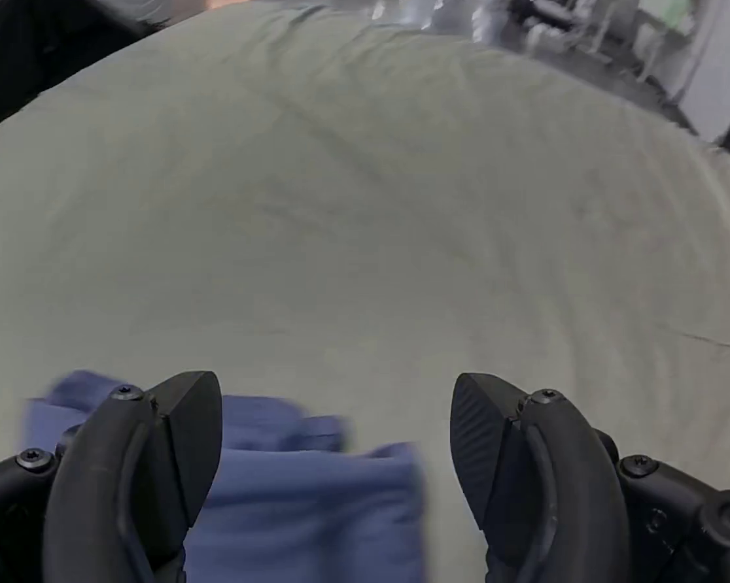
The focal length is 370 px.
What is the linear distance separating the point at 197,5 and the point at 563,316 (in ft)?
11.222

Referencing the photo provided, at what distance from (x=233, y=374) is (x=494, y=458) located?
210 millimetres

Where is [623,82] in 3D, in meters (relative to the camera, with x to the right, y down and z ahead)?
(2.437, -1.750, 2.514)

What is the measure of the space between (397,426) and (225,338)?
141 millimetres

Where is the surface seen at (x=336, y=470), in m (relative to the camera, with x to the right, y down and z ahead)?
(-0.014, 0.104, 0.201)

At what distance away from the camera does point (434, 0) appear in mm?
3024

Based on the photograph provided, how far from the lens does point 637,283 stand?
38.0 centimetres

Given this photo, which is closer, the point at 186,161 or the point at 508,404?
the point at 508,404

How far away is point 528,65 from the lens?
30.05 inches

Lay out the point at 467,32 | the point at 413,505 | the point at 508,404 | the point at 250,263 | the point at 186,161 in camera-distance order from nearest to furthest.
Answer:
the point at 508,404 < the point at 413,505 < the point at 250,263 < the point at 186,161 < the point at 467,32

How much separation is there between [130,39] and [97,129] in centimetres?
38.9

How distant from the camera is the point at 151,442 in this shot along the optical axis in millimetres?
72

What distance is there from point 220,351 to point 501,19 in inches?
164.96

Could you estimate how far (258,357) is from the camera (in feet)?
0.883

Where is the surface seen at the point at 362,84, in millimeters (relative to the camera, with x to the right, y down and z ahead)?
(-1, -329, 533)

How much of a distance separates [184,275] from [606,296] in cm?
42.2

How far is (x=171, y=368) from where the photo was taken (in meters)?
0.247

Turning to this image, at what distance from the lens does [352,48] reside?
2.068 ft

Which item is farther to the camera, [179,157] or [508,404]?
[179,157]

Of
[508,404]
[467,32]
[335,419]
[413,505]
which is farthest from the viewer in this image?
[467,32]

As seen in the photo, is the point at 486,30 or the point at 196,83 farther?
the point at 486,30

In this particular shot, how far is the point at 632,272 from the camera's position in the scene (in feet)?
1.274

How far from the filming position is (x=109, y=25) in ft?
1.599
